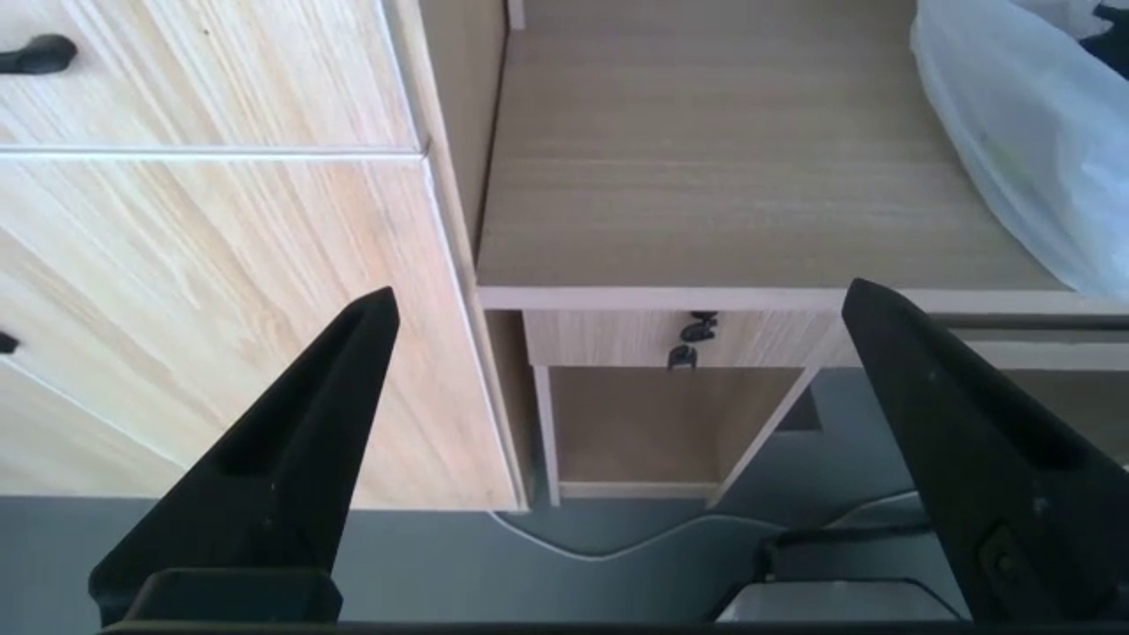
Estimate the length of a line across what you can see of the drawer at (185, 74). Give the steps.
Actual span ≈ 17.7 cm
Endpoints: (48, 74), (399, 74)
Span in pixels = 399 - 48 = 351 px
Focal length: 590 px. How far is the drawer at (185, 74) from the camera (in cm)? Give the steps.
Distance = focal length * actual span / span in pixels = 590 * 17.7 / 351 = 29.8 cm
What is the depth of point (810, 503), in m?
1.05
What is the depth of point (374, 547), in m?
1.01
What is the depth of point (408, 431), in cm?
68.4
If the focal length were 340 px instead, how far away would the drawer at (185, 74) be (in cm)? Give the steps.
Distance = focal length * actual span / span in pixels = 340 * 17.7 / 351 = 17.1 cm
